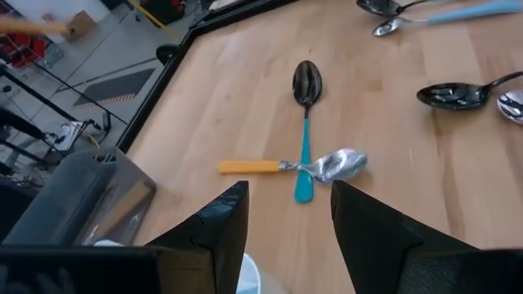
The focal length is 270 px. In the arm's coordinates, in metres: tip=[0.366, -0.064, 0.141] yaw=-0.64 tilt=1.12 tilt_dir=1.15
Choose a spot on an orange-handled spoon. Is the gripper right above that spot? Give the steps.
Orange-handled spoon: pixel (281, 167)
Spot straight below the gripper: (350, 285)
Offset right in the picture ~ -0.049 m
Offset up in the picture ~ 0.126 m
Picture right, in the arm's axes = (cos(yaw), sin(yaw)) = (cos(-0.64), sin(-0.64)) = (0.802, -0.597)
Picture up, in the arm's axes = (-sin(yaw), cos(yaw)) = (0.597, 0.802)
Move = offset right * picture right + offset up * picture up = -0.049 * (0.802, -0.597) + 0.126 * (0.597, 0.802) = (0.036, 0.130) m
Goal = tip + move = (0.366, -0.064) + (0.036, 0.130) = (0.402, 0.066) m
Distance to move = sqrt(0.036**2 + 0.130**2) = 0.135 m
Lined up (within 0.02 m)? 0.135 >= 0.02, so no
